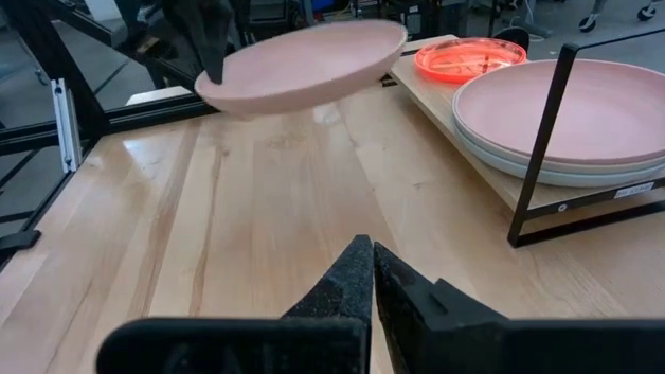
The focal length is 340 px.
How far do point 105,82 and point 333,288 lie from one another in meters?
3.94

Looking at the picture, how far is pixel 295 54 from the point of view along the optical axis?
36.2 centimetres

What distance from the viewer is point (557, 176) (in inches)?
10.70

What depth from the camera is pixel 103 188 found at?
0.47m

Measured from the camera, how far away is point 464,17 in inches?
105.38

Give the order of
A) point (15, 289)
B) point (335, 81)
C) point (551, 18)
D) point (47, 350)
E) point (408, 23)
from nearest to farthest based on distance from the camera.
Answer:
point (335, 81)
point (47, 350)
point (15, 289)
point (408, 23)
point (551, 18)

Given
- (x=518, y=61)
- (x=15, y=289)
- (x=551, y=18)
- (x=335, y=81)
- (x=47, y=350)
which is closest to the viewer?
(x=335, y=81)

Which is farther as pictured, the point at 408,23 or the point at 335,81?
the point at 408,23

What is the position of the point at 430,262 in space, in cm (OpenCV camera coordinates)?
(8.8, 6.7, 30.6)

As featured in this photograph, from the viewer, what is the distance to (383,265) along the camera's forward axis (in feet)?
0.28

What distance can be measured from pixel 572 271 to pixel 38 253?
0.54 m

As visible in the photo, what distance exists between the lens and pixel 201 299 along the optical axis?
30.5 centimetres

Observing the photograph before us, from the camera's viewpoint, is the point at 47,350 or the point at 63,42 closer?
the point at 47,350

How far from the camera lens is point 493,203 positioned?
35.2cm

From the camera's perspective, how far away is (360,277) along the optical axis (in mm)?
76

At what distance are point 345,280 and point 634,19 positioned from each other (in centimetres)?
407.2

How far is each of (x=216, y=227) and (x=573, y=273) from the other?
34.1 centimetres

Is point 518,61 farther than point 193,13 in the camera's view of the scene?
Yes

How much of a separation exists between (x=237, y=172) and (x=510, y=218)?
12.94 inches

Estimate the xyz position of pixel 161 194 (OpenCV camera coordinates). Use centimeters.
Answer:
(-21.9, 1.0, 43.8)

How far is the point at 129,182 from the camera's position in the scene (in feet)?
1.54

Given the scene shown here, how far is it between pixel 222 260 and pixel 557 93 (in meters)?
0.31

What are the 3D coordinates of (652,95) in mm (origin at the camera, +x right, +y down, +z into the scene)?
(283, -80, 302)
